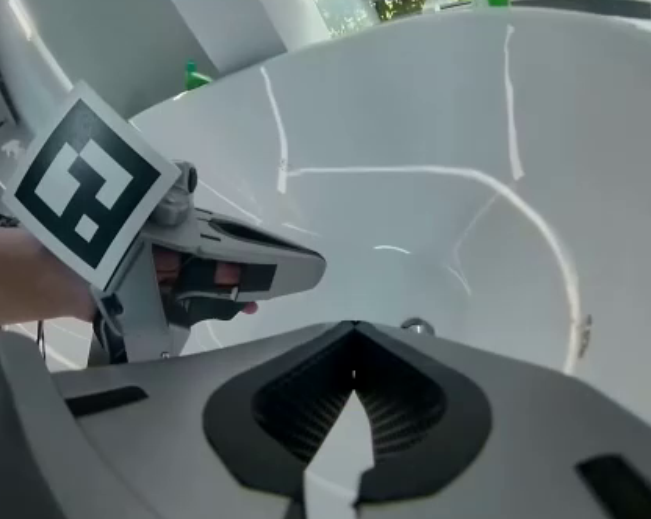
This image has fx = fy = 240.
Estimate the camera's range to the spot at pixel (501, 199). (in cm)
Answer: about 24.7cm
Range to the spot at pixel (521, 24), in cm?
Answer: about 10.4cm
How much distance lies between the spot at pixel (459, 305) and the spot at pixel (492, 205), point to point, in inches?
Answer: about 7.0in
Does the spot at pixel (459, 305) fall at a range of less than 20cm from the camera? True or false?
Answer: false
